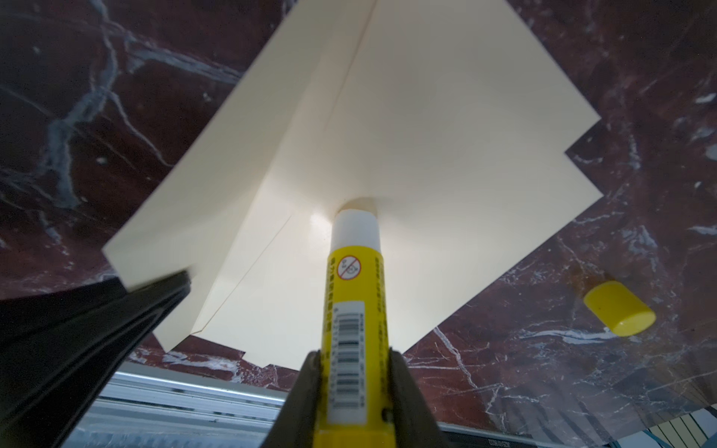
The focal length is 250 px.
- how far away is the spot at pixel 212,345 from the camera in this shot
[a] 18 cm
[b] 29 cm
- a
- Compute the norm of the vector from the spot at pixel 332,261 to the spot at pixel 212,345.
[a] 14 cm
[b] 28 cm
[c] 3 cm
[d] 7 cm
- a
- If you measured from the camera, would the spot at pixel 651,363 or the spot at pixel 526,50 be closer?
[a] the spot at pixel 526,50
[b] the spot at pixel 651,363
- a
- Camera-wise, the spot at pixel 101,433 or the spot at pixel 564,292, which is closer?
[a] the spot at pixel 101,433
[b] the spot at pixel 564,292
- b
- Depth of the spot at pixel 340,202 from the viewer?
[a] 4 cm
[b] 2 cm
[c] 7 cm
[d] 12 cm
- d
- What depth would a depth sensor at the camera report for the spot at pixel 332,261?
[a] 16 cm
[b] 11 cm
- b
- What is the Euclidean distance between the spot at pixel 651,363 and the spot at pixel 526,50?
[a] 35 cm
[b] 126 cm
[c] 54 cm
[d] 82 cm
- a
